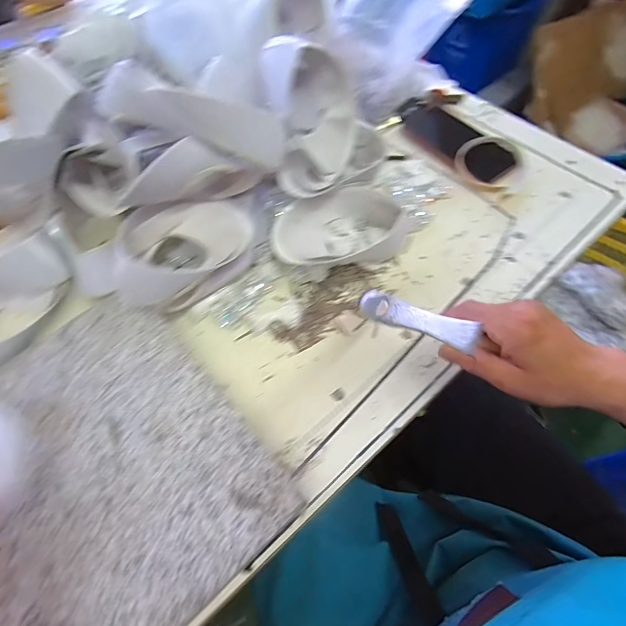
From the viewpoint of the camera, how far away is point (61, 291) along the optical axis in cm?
43.6

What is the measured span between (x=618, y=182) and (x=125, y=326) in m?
0.62

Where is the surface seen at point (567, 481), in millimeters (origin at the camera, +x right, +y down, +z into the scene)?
(350, 231, 520)

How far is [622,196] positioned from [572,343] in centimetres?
31.9

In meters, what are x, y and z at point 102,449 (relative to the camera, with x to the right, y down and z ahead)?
(-0.188, 0.122, 0.335)

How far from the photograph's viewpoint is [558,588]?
253 millimetres

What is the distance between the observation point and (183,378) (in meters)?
0.36

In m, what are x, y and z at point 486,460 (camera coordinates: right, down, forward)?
(0.274, 0.233, 0.597)

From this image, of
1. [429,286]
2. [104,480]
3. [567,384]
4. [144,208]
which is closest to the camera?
[567,384]

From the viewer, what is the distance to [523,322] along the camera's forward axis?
0.919 ft

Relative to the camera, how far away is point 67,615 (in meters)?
0.28

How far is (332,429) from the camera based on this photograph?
358mm

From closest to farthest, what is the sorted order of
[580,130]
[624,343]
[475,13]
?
[624,343] → [475,13] → [580,130]

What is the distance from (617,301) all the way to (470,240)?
0.87 meters

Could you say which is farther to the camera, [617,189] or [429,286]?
[617,189]

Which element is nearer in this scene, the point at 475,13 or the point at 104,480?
the point at 104,480

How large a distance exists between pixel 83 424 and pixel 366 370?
0.901 feet

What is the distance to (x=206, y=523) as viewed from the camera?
0.30 metres

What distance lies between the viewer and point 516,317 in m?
0.28

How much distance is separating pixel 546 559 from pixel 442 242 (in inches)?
13.83

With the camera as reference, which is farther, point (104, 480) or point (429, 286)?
point (429, 286)

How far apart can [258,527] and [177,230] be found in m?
0.30

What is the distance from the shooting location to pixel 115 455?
0.33 meters
